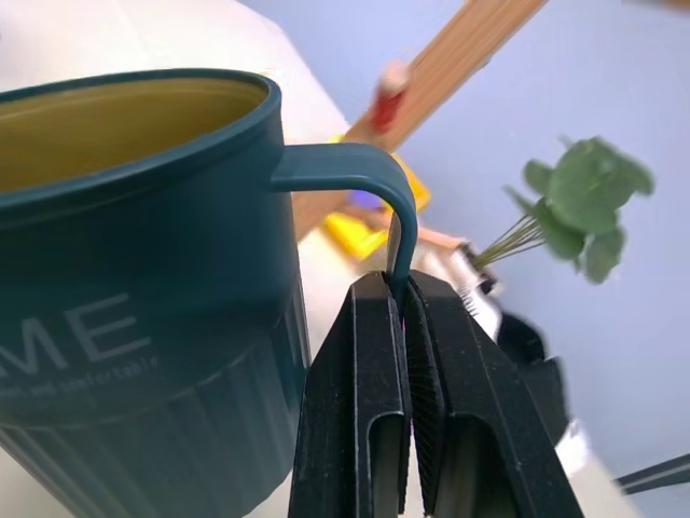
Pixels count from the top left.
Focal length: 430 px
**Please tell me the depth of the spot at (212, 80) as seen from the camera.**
About 10.7 centimetres.

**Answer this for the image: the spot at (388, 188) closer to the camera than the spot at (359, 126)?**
Yes.

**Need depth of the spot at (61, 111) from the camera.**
About 10.5 centimetres.

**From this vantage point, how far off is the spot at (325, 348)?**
About 7.4 centimetres.

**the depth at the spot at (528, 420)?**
About 5.8 centimetres.

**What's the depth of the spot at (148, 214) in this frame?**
About 6.1 centimetres.

